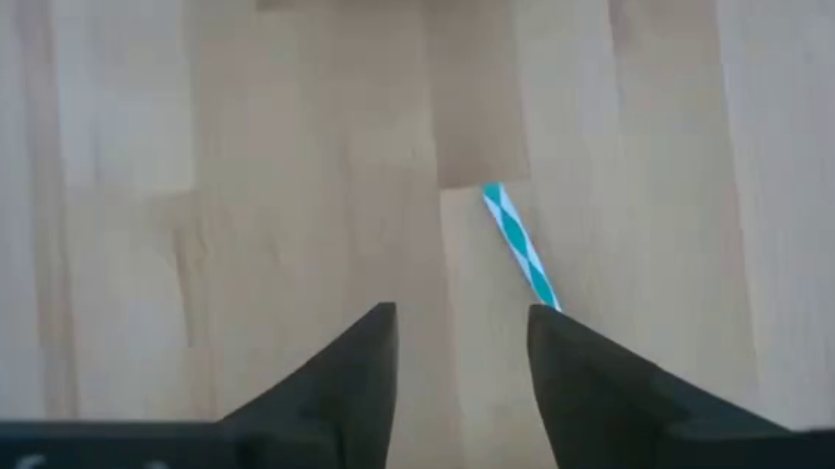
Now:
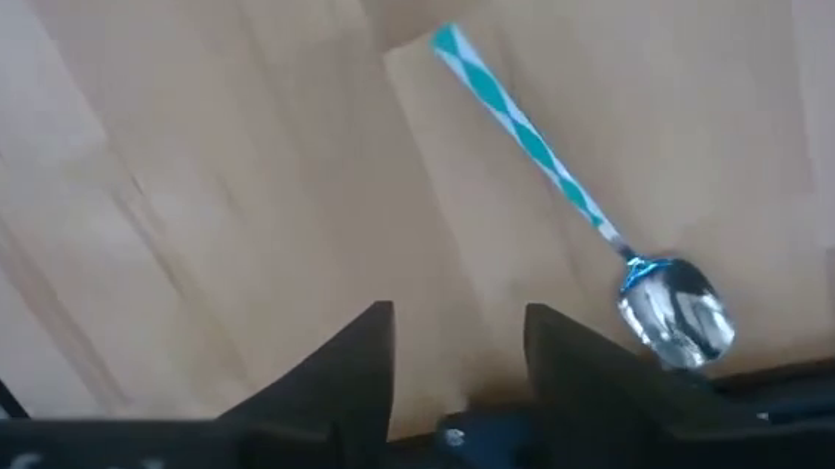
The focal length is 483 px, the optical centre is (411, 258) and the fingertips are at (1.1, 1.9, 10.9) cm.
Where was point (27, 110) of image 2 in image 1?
[140, 152]
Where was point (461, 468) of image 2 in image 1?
out of view
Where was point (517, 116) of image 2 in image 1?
[533, 260]
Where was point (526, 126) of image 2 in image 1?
[538, 270]
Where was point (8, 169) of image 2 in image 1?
[96, 191]
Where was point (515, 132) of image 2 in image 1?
[529, 273]
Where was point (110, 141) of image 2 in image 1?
[195, 191]
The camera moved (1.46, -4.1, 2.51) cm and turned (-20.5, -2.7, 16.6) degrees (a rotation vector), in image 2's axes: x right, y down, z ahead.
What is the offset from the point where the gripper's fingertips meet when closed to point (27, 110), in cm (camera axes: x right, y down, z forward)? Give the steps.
Match in image 1: (140, 152)
Lens distortion: small
Without the rotation = (140, 152) rotated by (20.5, 2.7, -16.6) degrees = (91, 49)
Disparity in x = 91 − 27 = 64 px
Pixels from centre = 91 − 411 = -320 px
Depth = (focal length × move right − pixels from centre × move ahead) / disparity = (483 × 1.46 − (-320) × 2.51) / 64 = (705.18 − (-803.2)) / 64 = 1508.38 / 64 = 23.6 cm
Right of the camera ≈ -19.0 cm
Down from the camera ≈ -7.3 cm
From the fingertips = (right, down, depth) − fingertips = (-19.0, -7.3, 23.6) − (1.1, 1.9, 10.9) = (-20.1, -9.2, 12.7) cm
Would the fingertips close on that exact spot? no
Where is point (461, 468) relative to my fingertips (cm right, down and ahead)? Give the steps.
Match in image 1: out of view, so can't triangulate
Depth ≈ 23.5 cm
Right of the camera = (x − centre x) × depth / focal length = (461 − 411) × 23.5 / 483 = 2.4 cm
Down from the camera = (y − centre y) × depth / focal length = (468 − 258) × 23.5 / 483 = 10.2 cm
From the fingertips = (right, down, depth) − fingertips = (2.4, 10.2, 23.5) − (1.1, 1.9, 10.9) = (1.3, 8.3, 12.6) cm
Would the fingertips close on that exact spot? no
